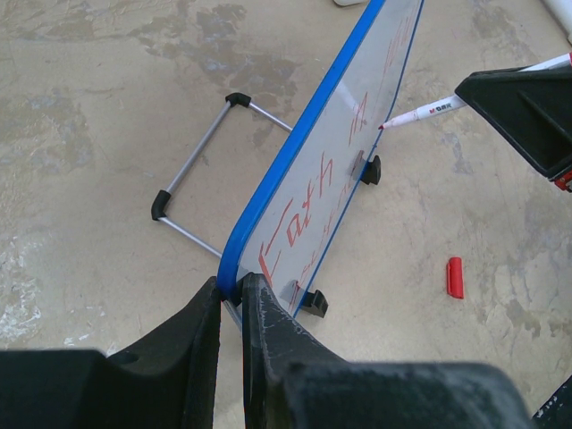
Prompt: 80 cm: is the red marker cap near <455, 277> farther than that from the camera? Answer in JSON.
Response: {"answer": false}

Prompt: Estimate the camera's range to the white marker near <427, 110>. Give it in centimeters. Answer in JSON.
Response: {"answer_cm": 28.6}

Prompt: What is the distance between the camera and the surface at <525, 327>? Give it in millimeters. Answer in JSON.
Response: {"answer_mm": 420}

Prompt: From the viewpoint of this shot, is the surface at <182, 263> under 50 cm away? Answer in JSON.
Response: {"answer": true}

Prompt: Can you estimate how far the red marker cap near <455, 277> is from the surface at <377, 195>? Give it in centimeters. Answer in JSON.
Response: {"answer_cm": 11.3}

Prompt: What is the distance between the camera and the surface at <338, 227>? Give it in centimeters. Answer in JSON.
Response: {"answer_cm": 37.7}

